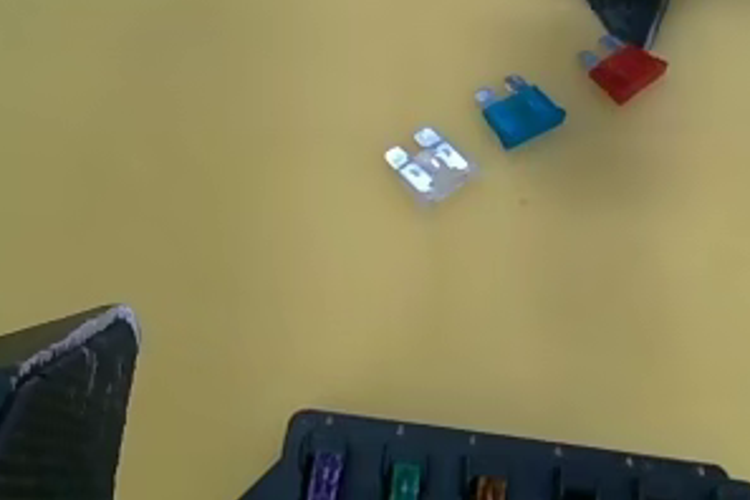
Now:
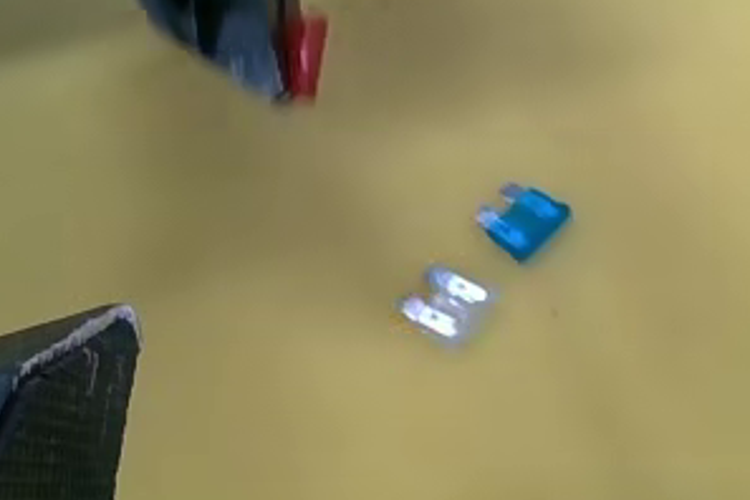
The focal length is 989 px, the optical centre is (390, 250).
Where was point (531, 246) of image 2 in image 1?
[520, 136]
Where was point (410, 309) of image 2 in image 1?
[393, 158]
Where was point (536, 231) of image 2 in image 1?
[529, 124]
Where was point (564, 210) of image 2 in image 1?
[559, 114]
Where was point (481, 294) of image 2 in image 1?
[462, 164]
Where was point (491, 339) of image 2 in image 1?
[461, 207]
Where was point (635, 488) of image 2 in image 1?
[553, 374]
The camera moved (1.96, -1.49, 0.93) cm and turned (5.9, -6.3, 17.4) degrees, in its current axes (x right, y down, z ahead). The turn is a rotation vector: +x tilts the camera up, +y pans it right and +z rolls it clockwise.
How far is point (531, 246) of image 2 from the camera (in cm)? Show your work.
Match in image 1: (520, 136)
Lens distortion: small
With the camera's turn undone = (520, 136) rotated by (-5.9, 6.3, -17.4) degrees = (604, 185)
Disparity in x = 604 - 531 = 73 px
Pixels from centre = 604 - 390 = 214 px
Depth = (focal length * move right - pixels from centre * move ahead) / disparity = (989 * 1.96 - 214 * 0.93) / 73 = (1938.44 - 199.02) / 73 = 1739.42 / 73 = 23.8 cm
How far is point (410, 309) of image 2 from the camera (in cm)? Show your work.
Match in image 1: (393, 158)
Lens distortion: small
With the camera's turn undone = (393, 158) rotated by (-5.9, 6.3, -17.4) degrees = (488, 245)
Disparity in x = 488 - 410 = 78 px
Pixels from centre = 488 - 390 = 98 px
Depth = (focal length * move right - pixels from centre * move ahead) / disparity = (989 * 1.96 - 98 * 0.93) / 78 = (1938.44 - 91.14) / 78 = 1847.3 / 78 = 23.7 cm
